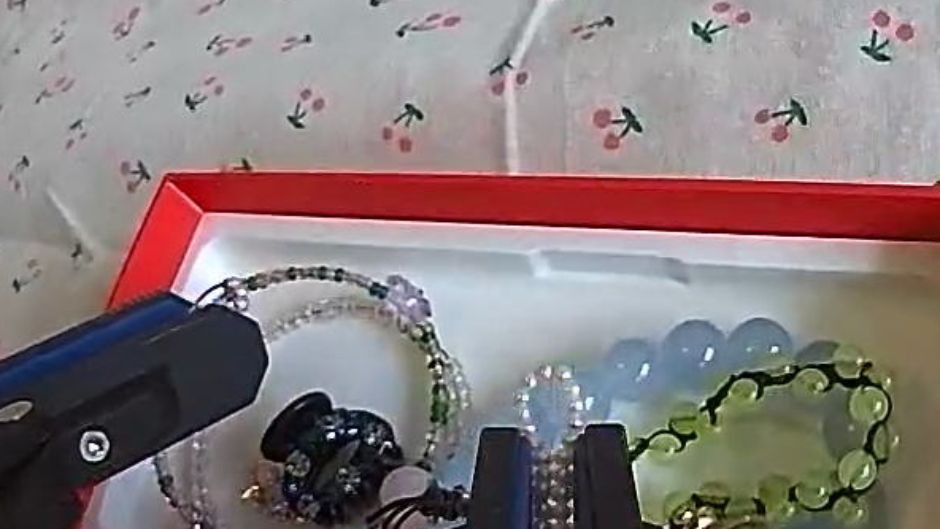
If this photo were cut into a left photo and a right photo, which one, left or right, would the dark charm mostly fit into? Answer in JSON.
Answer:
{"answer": "left"}
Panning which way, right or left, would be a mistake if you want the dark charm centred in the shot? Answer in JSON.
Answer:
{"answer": "right"}
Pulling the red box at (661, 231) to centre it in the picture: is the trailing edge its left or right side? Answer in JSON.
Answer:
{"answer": "right"}
